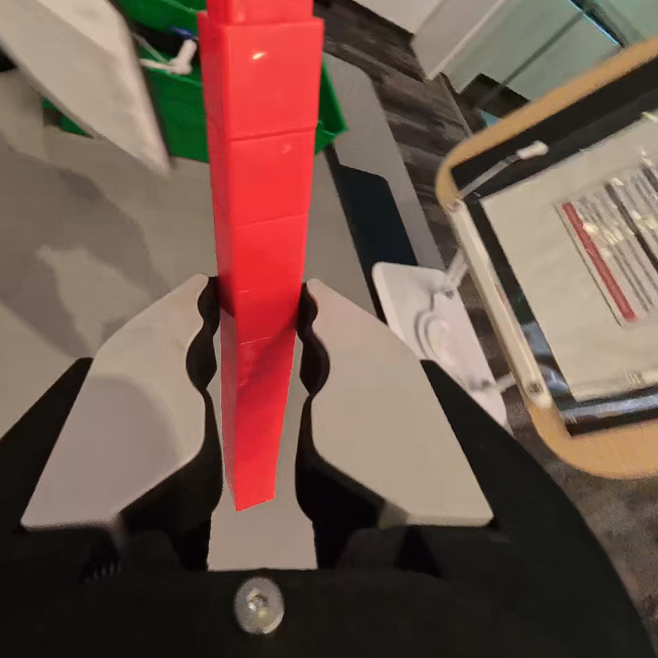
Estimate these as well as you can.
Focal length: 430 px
nearer the camera, the surface at <471, 307> or the surface at <152, 327> - The surface at <152, 327>
closer one (the surface at <548, 513>, the red block stick at <260, 215>) - The surface at <548, 513>
lens-to-surface at <180, 509> distance - 7 centimetres
real distance the surface at <518, 345> to the red block stick at <260, 215> - 36 centimetres
